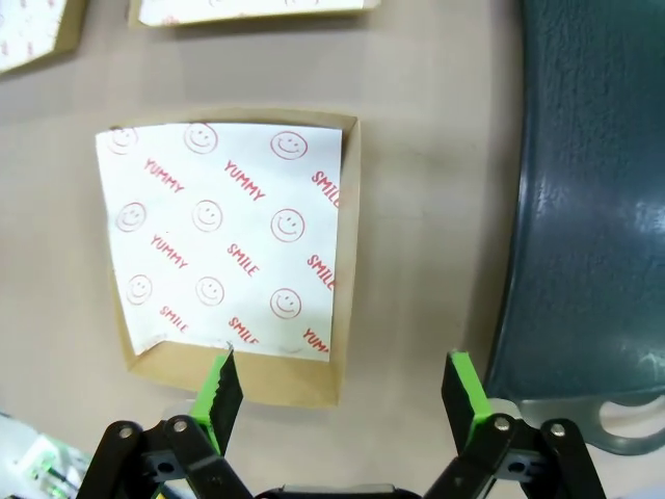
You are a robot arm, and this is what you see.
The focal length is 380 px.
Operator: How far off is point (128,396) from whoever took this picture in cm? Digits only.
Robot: 23.9
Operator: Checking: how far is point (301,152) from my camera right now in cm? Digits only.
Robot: 17.9
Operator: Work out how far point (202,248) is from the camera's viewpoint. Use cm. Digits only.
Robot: 20.2
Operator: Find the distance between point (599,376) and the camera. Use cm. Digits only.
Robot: 19.5
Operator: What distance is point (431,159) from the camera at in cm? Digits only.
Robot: 18.4
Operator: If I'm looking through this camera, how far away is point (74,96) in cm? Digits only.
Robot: 19.2
